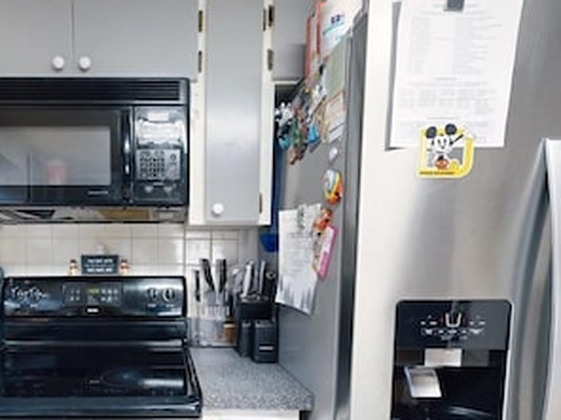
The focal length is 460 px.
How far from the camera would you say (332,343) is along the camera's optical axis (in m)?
1.03

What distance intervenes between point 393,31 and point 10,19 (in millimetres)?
1147

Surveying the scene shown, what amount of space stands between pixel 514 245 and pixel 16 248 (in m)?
1.60

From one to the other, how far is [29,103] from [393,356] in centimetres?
124

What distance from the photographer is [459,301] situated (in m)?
0.99

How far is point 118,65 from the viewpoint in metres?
1.48

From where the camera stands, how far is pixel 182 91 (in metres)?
1.50

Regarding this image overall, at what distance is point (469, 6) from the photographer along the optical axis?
1.03 meters

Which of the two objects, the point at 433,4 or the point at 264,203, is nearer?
the point at 433,4

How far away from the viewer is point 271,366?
1.43 m

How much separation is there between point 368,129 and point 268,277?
0.75 m

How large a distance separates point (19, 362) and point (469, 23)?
146 cm

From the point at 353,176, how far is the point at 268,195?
0.63 meters

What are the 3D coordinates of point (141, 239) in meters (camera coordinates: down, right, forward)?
(0.12, -0.55, 1.75)

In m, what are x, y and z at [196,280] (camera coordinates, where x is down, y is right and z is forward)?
(0.29, -0.34, 1.78)

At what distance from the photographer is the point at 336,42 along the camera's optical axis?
4.20ft

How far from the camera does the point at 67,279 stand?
1.59 meters

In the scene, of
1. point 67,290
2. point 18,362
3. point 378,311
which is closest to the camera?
point 378,311

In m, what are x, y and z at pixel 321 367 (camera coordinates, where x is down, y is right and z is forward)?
(0.38, 0.09, 1.10)

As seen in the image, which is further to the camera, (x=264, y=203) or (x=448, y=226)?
(x=264, y=203)

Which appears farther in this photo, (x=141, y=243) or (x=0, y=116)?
(x=141, y=243)

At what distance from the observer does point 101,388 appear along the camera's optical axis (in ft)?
3.60

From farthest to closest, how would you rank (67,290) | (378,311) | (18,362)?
(67,290), (18,362), (378,311)
